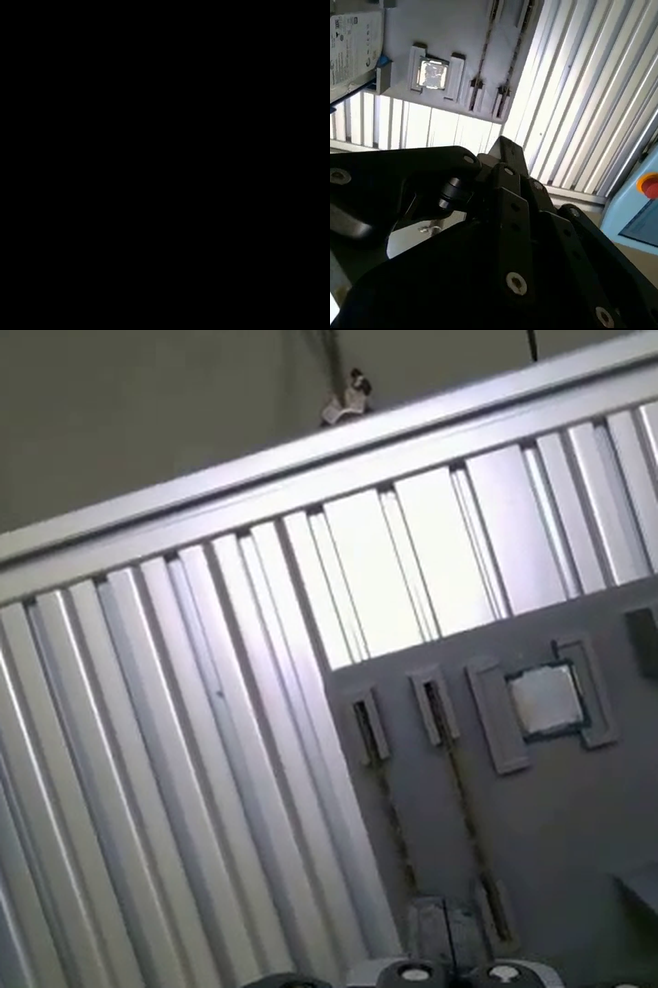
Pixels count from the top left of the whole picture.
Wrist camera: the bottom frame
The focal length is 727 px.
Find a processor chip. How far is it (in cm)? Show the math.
Location: (545, 701)
Opposite edges: (537, 667), (555, 732)
Apparent size = sqrt((555 - 537)^2 + (732 - 667)^2) = 67 px
Real size: about 3.5 cm
Distance = focal length * real size / apparent size = 727 * 3.5 / 67 = 38.0 cm
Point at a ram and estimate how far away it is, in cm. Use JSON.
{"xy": [475, 842], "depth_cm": 37.5}
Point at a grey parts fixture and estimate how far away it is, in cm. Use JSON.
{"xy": [574, 837], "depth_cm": 37.7}
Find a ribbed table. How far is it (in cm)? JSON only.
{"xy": [172, 800], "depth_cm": 38.5}
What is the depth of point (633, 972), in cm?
37.8
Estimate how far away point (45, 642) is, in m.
0.388
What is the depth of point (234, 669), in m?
0.384
